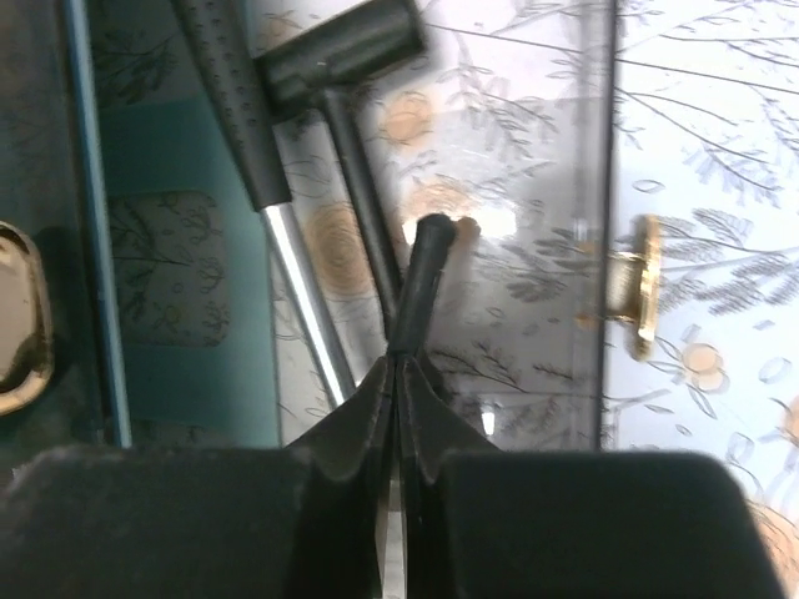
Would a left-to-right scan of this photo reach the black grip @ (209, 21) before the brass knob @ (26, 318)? no
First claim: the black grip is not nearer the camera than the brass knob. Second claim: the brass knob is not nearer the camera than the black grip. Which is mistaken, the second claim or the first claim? the second claim
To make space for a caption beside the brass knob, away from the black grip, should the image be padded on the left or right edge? left
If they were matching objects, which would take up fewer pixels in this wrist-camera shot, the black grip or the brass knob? the black grip
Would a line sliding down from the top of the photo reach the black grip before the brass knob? yes
